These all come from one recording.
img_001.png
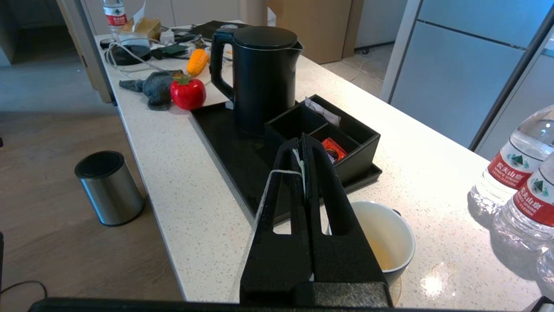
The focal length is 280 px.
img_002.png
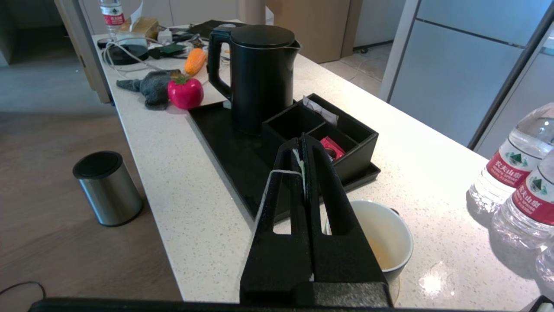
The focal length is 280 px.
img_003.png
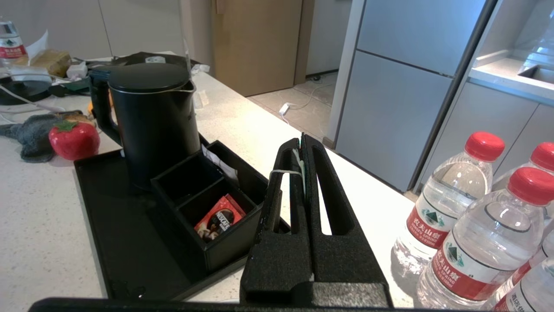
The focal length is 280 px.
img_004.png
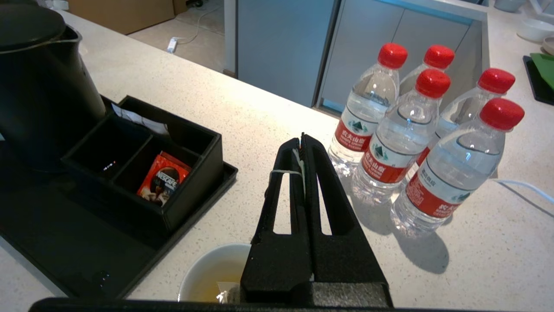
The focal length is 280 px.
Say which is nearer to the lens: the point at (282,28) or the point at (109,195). the point at (109,195)
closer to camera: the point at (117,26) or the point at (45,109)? the point at (45,109)
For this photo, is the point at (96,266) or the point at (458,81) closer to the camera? the point at (96,266)
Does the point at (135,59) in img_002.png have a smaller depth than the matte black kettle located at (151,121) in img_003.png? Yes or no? no
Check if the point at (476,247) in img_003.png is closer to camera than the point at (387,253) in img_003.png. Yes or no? yes
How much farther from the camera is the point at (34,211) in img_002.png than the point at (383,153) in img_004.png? 116cm
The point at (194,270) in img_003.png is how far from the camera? about 36cm
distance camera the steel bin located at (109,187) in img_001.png about 132cm
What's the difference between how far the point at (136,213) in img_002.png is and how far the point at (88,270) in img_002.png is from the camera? about 24cm
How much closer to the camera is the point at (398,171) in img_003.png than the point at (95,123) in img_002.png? 56cm
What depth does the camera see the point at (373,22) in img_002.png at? about 331cm
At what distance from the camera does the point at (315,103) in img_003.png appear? about 273cm
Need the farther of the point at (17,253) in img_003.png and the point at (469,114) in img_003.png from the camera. the point at (469,114) in img_003.png
